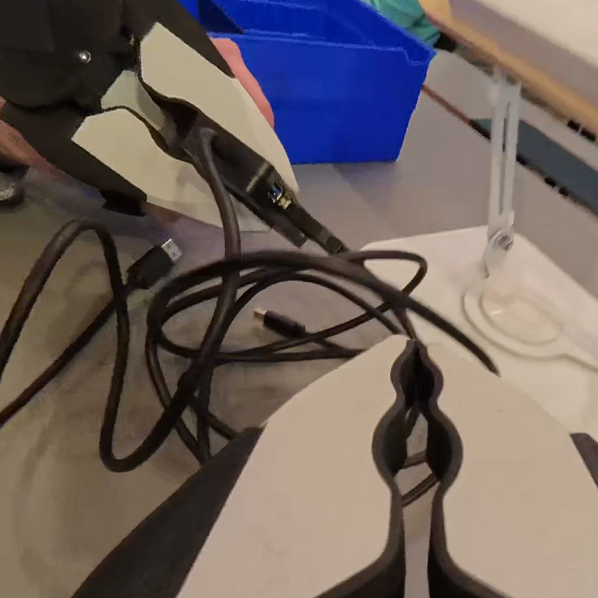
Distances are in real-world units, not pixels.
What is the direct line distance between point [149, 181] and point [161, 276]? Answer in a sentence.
That's roughly 98 mm.
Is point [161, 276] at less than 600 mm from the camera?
yes
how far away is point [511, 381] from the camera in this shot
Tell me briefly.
305 mm, roughly.
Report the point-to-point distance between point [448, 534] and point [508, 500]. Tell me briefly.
12 mm
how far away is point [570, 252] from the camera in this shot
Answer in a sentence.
I'd estimate 447 mm.
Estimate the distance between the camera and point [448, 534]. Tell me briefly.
Maybe 69 mm.
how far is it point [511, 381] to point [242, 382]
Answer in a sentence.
The distance is about 161 mm.
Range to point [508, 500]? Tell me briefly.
73 mm, roughly.
